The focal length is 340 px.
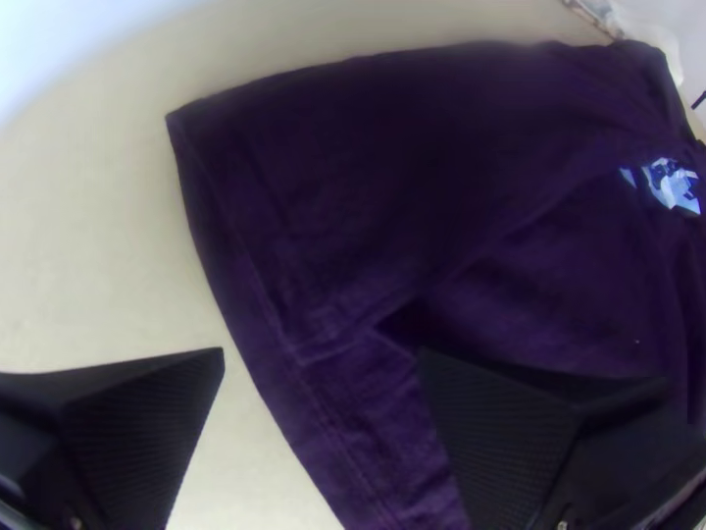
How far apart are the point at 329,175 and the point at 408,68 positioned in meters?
0.086

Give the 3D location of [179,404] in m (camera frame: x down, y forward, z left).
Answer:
(0.037, 0.076, 0.045)

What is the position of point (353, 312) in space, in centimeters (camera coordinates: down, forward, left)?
(1.7, 12.1, 0.0)

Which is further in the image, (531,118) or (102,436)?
(531,118)

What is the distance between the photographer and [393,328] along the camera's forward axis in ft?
0.451

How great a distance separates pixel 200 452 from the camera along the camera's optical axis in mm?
114

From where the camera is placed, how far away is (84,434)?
39 mm

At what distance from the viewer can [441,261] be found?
13.3cm

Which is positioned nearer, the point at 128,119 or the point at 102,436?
the point at 102,436

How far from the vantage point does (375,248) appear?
12.9cm

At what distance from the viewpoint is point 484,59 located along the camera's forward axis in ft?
0.574

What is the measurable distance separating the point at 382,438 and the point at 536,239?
0.124 metres

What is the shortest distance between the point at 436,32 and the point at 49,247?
0.318 meters

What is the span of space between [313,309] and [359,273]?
22 millimetres

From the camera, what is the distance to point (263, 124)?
140mm

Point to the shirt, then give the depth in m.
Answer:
(422, 197), 0.138 m

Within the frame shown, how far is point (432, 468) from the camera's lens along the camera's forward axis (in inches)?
4.87
